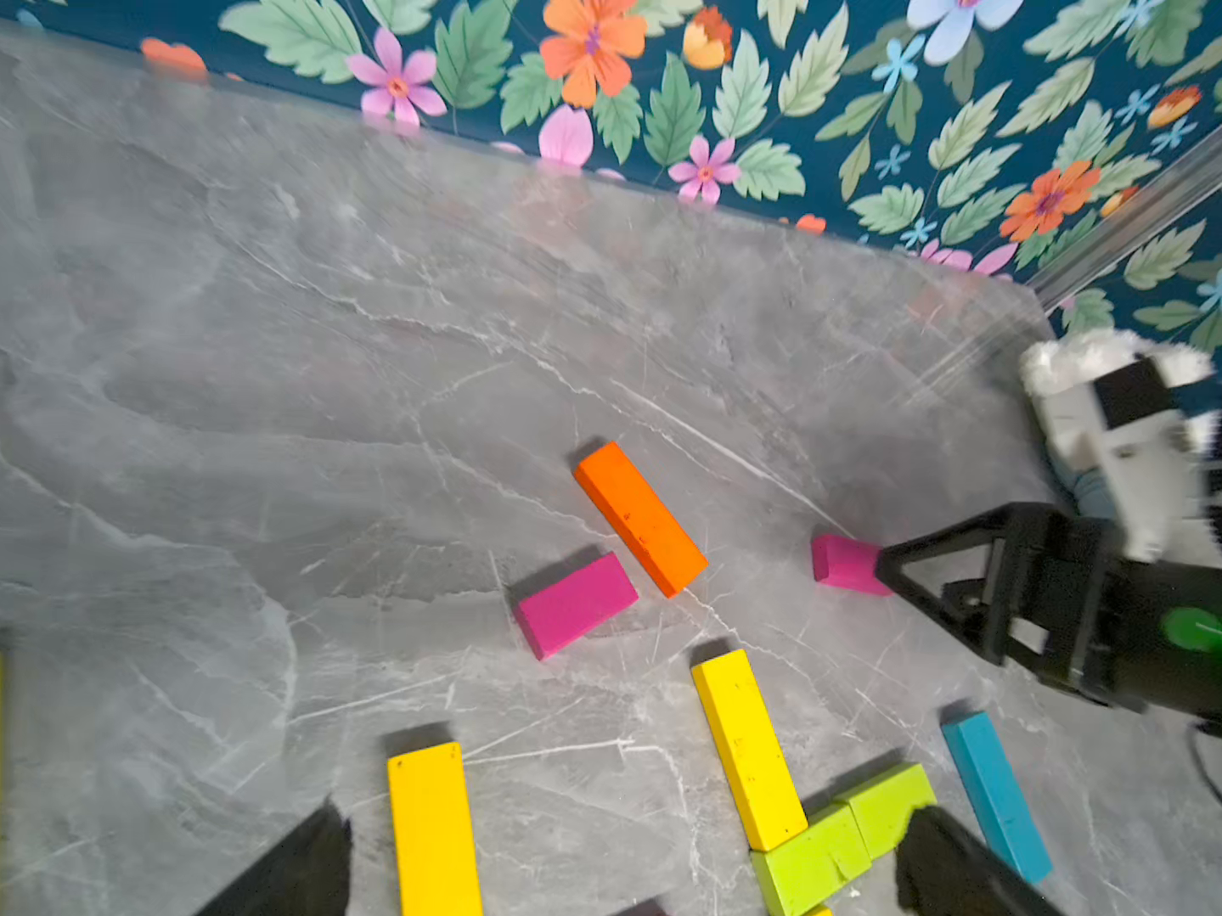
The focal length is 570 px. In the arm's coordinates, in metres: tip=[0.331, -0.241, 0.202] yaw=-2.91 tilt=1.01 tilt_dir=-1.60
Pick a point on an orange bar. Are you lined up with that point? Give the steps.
Orange bar: pixel (617, 490)
Spot straight below the gripper: (474, 837)
Error right in the image ≈ 0.056 m
Error up in the image ≈ 0.166 m
Image right, in the arm's axes = (cos(yaw), sin(yaw)) = (cos(-2.91), sin(-2.91)) = (-0.973, -0.230)
Image up, in the arm's axes = (-sin(yaw), cos(yaw)) = (0.230, -0.973)
Move = error right × image right + error up × image up = 0.056 × (-0.973, -0.230) + 0.166 × (0.230, -0.973) = (-0.016, -0.174) m
Target = tip + move = (0.331, -0.241) + (-0.016, -0.174) = (0.315, -0.415) m
Length of the move = √((-0.016)² + (-0.174)²) = 0.175 m
Lined up (within 0.02 m)? 0.175 ≥ 0.02, so no
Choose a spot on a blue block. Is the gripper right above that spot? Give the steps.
Blue block: pixel (974, 740)
Spot straight below the gripper: (474, 837)
Error right in the image ≈ 0.296 m
Error up in the image ≈ 0.050 m
Image right, in the arm's axes = (cos(yaw), sin(yaw)) = (cos(-2.91), sin(-2.91)) = (-0.973, -0.230)
Image up, in the arm's axes = (-sin(yaw), cos(yaw)) = (0.230, -0.973)
Move = error right × image right + error up × image up = 0.296 × (-0.973, -0.230) + 0.050 × (0.230, -0.973) = (-0.277, -0.117) m
Target = tip + move = (0.331, -0.241) + (-0.277, -0.117) = (0.054, -0.358) m
Length of the move = √((-0.277)² + (-0.117)²) = 0.301 m
Lined up (within 0.02 m)? 0.301 ≥ 0.02, so no
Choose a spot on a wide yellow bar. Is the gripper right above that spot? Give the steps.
Wide yellow bar: pixel (725, 681)
Spot straight below the gripper: (474, 837)
Error right in the image ≈ 0.120 m
Error up in the image ≈ 0.069 m
Image right, in the arm's axes = (cos(yaw), sin(yaw)) = (cos(-2.91), sin(-2.91)) = (-0.973, -0.230)
Image up, in the arm's axes = (-sin(yaw), cos(yaw)) = (0.230, -0.973)
Move = error right × image right + error up × image up = 0.120 × (-0.973, -0.230) + 0.069 × (0.230, -0.973) = (-0.101, -0.095) m
Target = tip + move = (0.331, -0.241) + (-0.101, -0.095) = (0.230, -0.336) m
Length of the move = √((-0.101)² + (-0.095)²) = 0.139 m
Lined up (within 0.02 m)? 0.139 ≥ 0.02, so no
